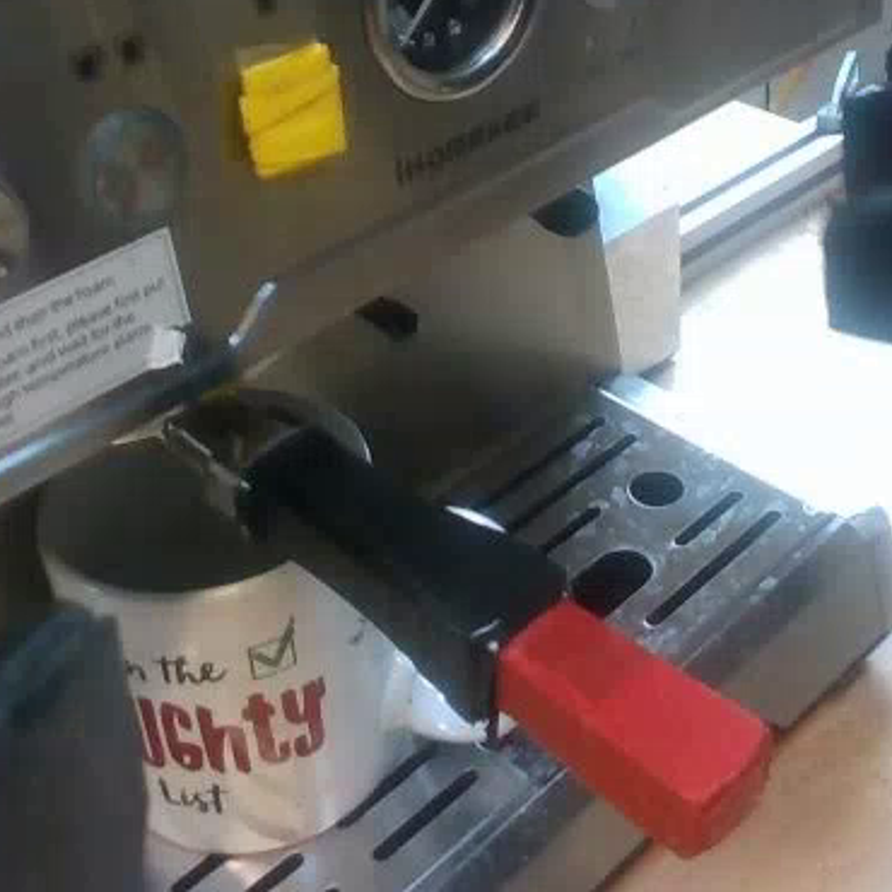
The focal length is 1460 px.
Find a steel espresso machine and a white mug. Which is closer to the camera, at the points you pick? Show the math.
Steel espresso machine: at (213, 66), depth ≈ 24.2 cm
White mug: at (276, 705), depth ≈ 35.6 cm
Depths: 24.2 < 35.6
Answer: steel espresso machine
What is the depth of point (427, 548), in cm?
27.0
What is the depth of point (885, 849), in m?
0.444
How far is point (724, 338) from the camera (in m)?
0.663
